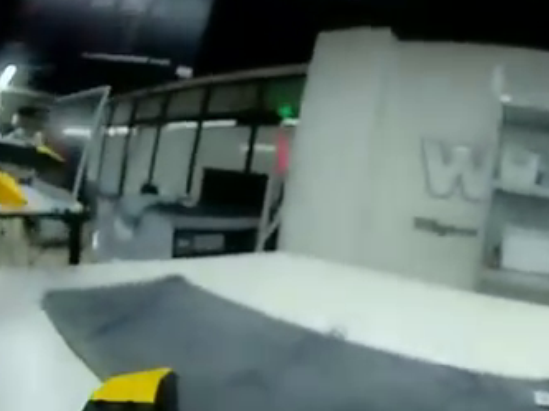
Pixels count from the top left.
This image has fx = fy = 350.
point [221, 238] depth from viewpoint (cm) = 274
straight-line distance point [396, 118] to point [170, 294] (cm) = 259
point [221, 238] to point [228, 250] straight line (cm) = 13
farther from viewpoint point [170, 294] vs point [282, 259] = point [282, 259]
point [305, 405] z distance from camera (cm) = 31
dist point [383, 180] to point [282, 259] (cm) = 185
